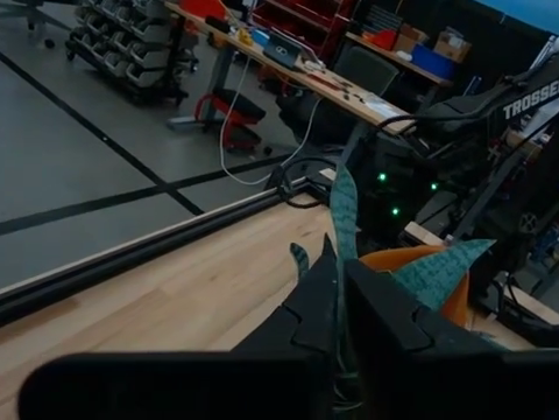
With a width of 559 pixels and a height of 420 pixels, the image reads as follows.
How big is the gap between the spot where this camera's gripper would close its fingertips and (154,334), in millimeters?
328

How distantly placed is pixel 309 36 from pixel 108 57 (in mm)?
2002

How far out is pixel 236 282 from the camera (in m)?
0.485

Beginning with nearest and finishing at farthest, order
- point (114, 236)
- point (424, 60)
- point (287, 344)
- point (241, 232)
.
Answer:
1. point (287, 344)
2. point (241, 232)
3. point (114, 236)
4. point (424, 60)

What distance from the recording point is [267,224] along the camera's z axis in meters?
0.622

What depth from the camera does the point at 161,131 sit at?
275.7 cm

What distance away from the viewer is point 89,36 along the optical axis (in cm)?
309.7

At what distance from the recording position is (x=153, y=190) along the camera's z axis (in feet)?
7.008

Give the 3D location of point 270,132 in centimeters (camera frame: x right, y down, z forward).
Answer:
(-7.1, -69.3, 339.8)

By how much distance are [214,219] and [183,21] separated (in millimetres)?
2812

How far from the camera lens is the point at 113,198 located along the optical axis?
195.9 cm

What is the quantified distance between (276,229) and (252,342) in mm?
559

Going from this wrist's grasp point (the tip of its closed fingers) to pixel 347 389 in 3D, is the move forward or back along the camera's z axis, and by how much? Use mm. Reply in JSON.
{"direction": "forward", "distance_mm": 153}

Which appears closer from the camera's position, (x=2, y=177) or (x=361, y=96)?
(x=2, y=177)

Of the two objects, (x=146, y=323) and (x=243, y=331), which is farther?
(x=243, y=331)

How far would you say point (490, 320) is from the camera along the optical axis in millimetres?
616

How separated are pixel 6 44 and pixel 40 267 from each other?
2.458m

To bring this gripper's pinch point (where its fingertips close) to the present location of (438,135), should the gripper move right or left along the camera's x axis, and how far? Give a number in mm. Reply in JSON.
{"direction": "right", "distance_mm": 178}

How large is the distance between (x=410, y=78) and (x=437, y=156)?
3.519 meters

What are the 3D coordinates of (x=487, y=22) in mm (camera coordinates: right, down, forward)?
(2031, -1828, 3535)

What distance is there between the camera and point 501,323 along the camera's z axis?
619 mm

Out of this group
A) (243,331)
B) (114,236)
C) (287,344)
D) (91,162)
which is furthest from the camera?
(91,162)

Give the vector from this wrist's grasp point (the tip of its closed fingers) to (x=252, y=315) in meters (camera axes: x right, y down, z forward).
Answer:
(-0.049, 0.105, 0.340)

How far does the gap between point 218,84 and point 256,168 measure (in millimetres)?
764

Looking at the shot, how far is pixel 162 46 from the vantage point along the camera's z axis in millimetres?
2893

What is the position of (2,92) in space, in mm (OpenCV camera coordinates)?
(-1714, -728, 2453)

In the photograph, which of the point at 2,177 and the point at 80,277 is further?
the point at 2,177
